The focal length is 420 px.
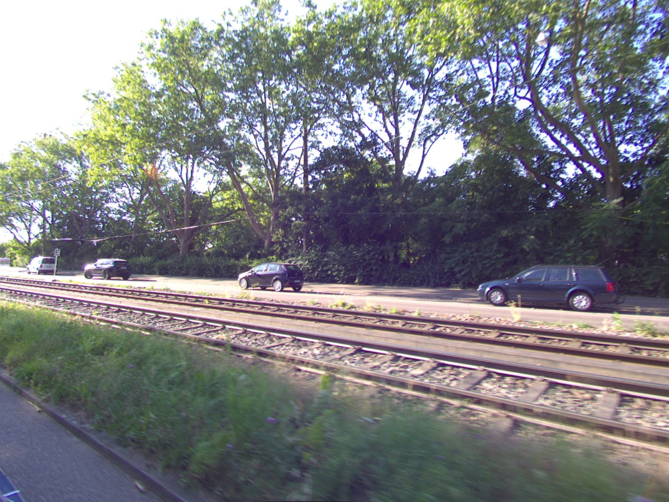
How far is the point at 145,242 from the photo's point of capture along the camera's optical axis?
4336 cm

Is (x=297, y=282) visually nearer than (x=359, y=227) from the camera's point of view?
Yes

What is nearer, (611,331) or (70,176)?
(611,331)

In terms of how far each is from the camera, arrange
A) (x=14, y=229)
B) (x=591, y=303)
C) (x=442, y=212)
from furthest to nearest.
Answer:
(x=14, y=229), (x=442, y=212), (x=591, y=303)

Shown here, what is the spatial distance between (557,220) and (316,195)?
524 inches

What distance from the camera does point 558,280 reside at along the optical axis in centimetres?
1426

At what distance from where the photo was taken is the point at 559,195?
66.6ft

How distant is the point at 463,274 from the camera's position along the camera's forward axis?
69.8 ft

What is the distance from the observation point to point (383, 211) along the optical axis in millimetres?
23742

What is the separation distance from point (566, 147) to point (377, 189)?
995 centimetres

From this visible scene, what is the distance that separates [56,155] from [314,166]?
36.6 metres

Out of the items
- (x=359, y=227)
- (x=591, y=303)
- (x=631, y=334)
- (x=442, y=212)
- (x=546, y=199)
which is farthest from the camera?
(x=359, y=227)

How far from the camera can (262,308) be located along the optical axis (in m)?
12.2

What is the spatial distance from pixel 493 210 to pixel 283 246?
589 inches

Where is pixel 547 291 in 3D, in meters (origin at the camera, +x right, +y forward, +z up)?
(7.06, 14.33, -1.31)

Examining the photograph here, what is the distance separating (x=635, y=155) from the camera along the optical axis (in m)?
19.9

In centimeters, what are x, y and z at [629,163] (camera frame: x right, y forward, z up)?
(1416, 2103, 410)

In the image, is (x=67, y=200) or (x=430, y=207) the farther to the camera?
(x=67, y=200)

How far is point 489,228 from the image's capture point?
74.3 ft

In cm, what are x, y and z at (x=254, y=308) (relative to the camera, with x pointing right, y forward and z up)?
(-241, 1234, -167)

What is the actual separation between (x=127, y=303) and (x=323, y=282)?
15613mm

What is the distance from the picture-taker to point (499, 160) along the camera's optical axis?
69.4 ft

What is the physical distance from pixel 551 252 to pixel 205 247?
107 feet
